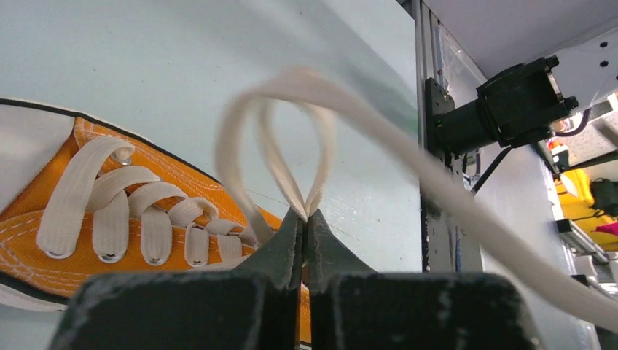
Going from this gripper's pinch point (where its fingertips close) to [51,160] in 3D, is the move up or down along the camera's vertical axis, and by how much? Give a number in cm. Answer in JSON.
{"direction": "up", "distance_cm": 2.4}

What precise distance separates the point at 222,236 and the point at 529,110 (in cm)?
35.3

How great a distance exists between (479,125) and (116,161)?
39.0 cm

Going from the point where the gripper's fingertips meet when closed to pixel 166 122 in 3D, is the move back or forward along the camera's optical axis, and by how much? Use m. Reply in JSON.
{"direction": "forward", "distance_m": 0.056}

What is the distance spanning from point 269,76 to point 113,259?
0.200 metres

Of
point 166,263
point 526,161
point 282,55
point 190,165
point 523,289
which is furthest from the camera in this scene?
point 526,161

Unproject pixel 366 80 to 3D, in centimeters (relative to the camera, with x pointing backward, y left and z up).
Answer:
(-38.1, -6.8, 11.6)

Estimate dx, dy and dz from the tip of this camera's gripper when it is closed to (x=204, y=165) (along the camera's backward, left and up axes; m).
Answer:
(-0.063, 0.070, 0.024)

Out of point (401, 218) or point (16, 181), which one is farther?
point (401, 218)

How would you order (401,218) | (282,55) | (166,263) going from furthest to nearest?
1. (401,218)
2. (282,55)
3. (166,263)

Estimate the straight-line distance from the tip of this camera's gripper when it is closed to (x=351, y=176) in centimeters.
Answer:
16.3

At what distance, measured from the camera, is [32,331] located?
0.448 feet

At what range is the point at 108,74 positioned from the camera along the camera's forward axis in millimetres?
191

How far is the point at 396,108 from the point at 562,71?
17.3 centimetres

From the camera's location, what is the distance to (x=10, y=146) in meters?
0.118

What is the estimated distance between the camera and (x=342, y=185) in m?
0.294

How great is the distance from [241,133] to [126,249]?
12.3 cm

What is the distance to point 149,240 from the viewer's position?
0.128 metres

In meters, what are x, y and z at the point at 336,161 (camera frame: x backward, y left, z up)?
(-0.300, -0.024, 0.014)

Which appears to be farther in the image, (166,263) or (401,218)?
(401,218)

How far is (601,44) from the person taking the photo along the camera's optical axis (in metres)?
0.299

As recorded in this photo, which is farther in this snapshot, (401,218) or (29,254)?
(401,218)

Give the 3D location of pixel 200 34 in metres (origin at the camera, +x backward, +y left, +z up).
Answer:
(-0.244, 0.087, 0.111)

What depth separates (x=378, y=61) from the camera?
16.36 inches

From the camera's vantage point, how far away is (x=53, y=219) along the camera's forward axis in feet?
0.359

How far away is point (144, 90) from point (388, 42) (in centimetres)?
35.8

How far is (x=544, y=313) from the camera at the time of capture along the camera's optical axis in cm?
49.6
